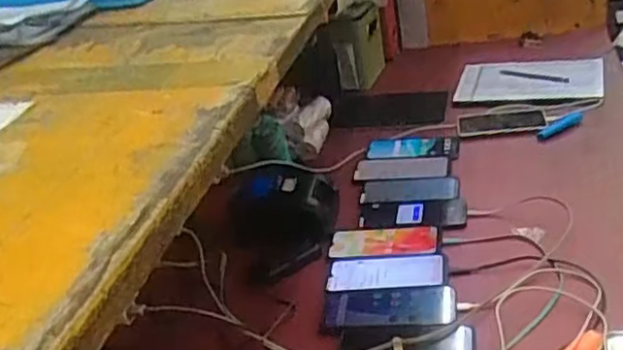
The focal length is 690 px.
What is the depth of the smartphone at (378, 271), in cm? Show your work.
Edges: (327, 277), (447, 268)
True span across the line of sight ≈ 16.6 cm
Span in pixels = √((447 − 327)² + (277 − 268)²) = 120 px
Distance from the camera = focal length × true span ÷ span in pixels = 690 × 16.6 ÷ 120 = 95.5 cm
